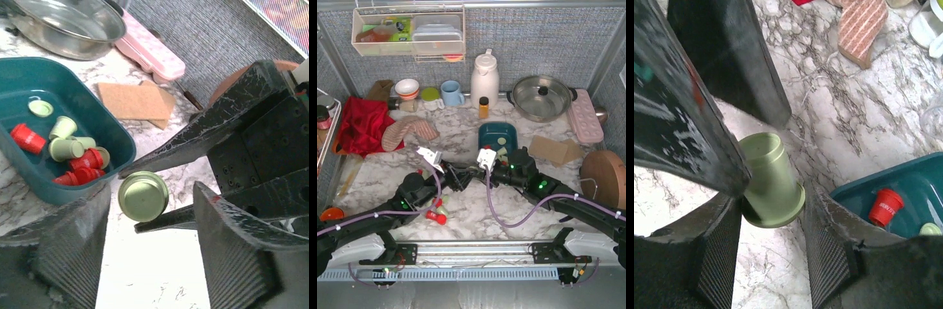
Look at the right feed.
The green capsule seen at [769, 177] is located 35 mm from the end effector's fingertips.
